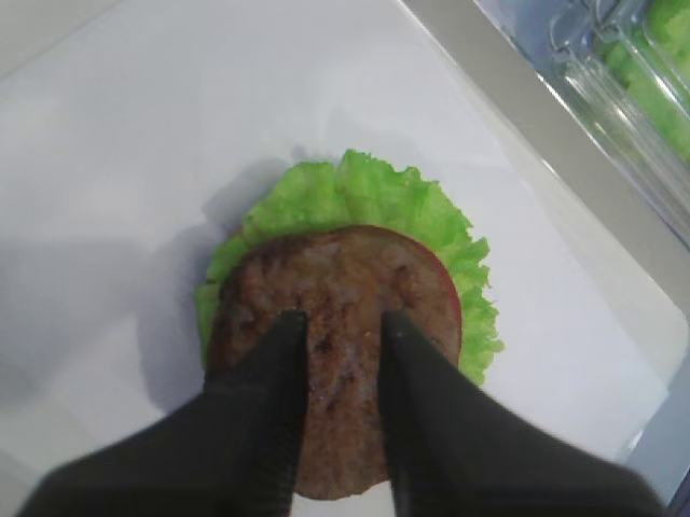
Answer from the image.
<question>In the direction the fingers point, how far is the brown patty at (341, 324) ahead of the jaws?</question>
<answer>Roughly 0.037 meters ahead of the tips.</answer>
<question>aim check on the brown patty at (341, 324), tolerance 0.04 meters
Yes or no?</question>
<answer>yes</answer>
